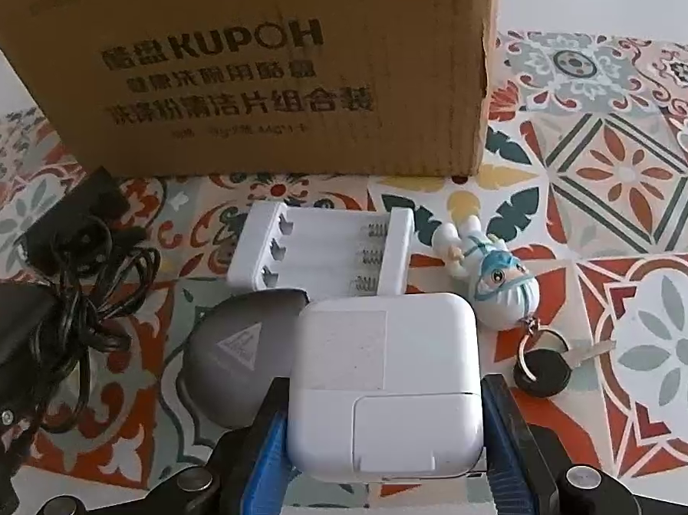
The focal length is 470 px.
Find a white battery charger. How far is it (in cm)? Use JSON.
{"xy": [324, 245], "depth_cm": 20.8}
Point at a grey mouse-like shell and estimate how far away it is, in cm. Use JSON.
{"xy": [234, 362], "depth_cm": 16.1}
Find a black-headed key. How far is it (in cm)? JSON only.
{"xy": [546, 376], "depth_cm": 17.0}
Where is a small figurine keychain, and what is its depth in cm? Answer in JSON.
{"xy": [493, 275], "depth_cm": 17.4}
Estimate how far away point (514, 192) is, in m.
0.23
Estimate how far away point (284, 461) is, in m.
0.10
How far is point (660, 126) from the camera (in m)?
0.24
